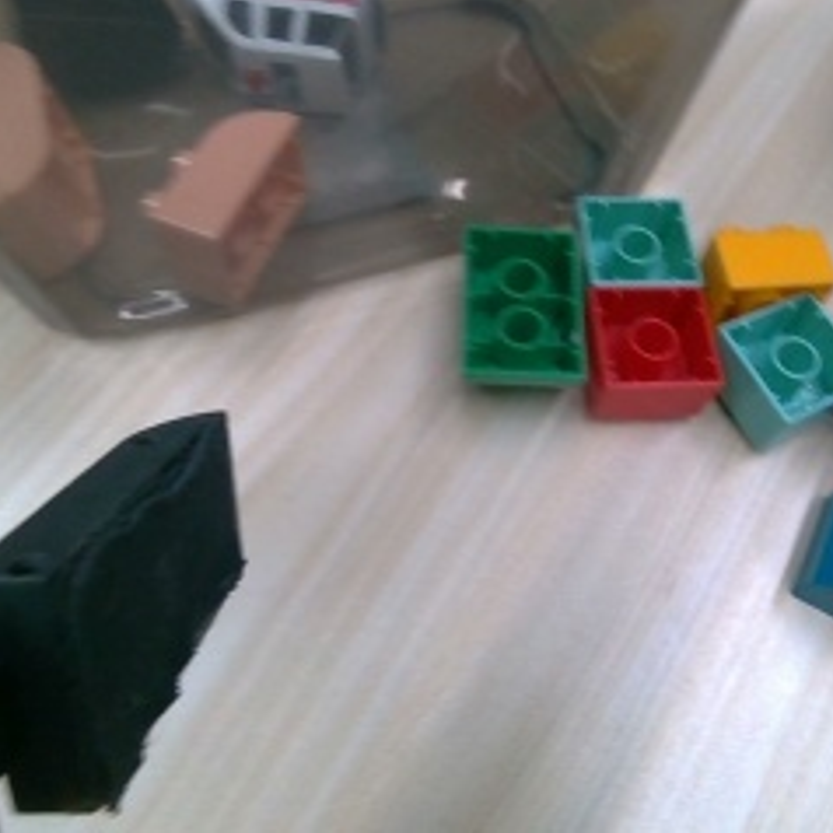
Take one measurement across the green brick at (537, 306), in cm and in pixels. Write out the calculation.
Physical span ~ 3.3 cm
Endpoints: (463, 306), (582, 306)
Span in the image = 582 - 463 = 119 px
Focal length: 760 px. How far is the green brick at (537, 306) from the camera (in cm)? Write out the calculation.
Distance from the camera = focal length * physical span / span in the image = 760 * 3.3 / 119 = 21.1 cm
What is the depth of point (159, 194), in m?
0.17
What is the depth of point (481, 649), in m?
0.19
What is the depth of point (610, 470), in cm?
21.0
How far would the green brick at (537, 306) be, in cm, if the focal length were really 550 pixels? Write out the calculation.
Distance from the camera = focal length * physical span / span in the image = 550 * 3.3 / 119 = 15.3 cm
